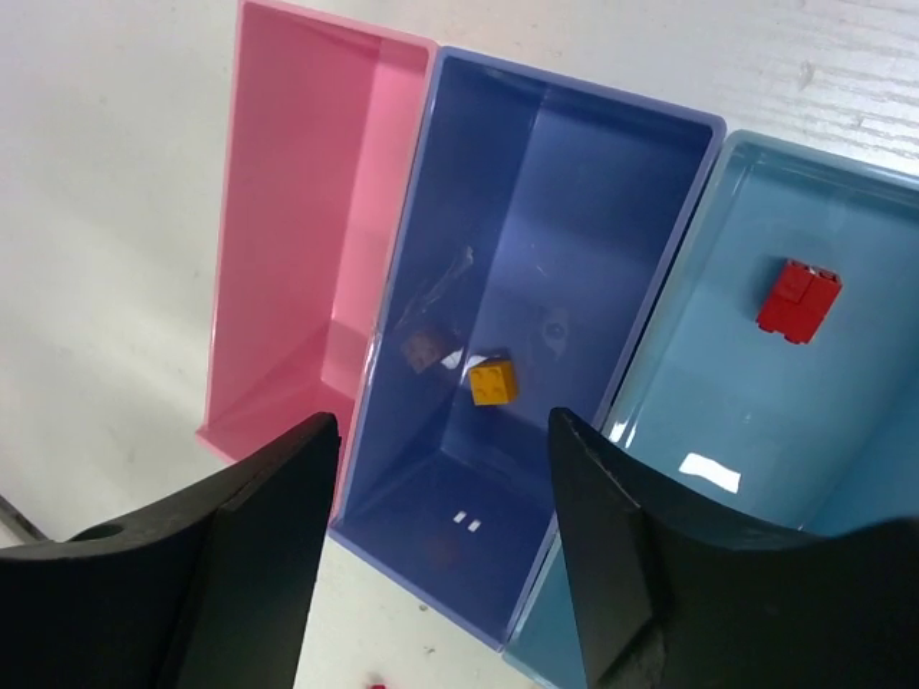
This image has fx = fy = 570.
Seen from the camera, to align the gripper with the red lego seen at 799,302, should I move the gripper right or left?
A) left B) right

B

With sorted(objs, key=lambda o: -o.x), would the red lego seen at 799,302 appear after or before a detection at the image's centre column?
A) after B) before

B

